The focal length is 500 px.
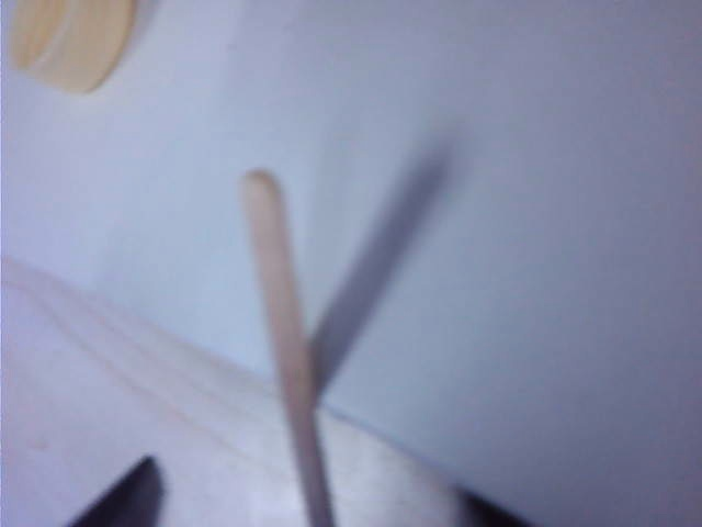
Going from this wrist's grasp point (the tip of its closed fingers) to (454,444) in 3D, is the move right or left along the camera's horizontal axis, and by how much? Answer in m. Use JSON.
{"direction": "right", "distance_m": 0.020}

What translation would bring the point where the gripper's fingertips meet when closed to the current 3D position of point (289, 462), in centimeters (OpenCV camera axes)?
(-1.1, 2.1, 4.9)

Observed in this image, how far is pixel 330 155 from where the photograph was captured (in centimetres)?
7.6

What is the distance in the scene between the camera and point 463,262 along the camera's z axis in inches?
2.40

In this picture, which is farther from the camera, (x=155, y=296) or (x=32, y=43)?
(x=32, y=43)

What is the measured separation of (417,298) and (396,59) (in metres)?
0.035

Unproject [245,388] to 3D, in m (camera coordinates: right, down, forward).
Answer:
(-0.036, 0.040, 0.160)

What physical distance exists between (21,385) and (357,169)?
258 millimetres

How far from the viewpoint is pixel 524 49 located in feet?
0.198

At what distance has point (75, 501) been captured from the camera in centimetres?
8.0

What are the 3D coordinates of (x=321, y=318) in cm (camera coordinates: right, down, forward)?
(-0.5, 0.8, 7.3)

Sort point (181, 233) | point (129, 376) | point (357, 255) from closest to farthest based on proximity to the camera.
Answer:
point (357, 255), point (181, 233), point (129, 376)

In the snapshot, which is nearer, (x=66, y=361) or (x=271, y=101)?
(x=271, y=101)

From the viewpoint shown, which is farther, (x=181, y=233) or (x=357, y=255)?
(x=181, y=233)

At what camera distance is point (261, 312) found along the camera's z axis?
8.0cm

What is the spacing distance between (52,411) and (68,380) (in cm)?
1.9

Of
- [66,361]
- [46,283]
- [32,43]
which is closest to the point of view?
[32,43]

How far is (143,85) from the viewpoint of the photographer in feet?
0.368

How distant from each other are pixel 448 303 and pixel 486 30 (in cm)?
3.5

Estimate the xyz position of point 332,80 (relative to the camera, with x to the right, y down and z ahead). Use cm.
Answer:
(-0.4, -2.8, 7.8)

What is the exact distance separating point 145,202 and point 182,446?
0.340 feet

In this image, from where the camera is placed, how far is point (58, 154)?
132 millimetres

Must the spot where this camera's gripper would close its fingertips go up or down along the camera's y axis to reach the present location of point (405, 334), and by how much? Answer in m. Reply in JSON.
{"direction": "up", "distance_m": 0.028}

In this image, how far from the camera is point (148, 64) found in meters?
0.112

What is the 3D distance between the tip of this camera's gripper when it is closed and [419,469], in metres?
0.036

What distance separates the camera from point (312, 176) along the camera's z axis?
7.8 centimetres
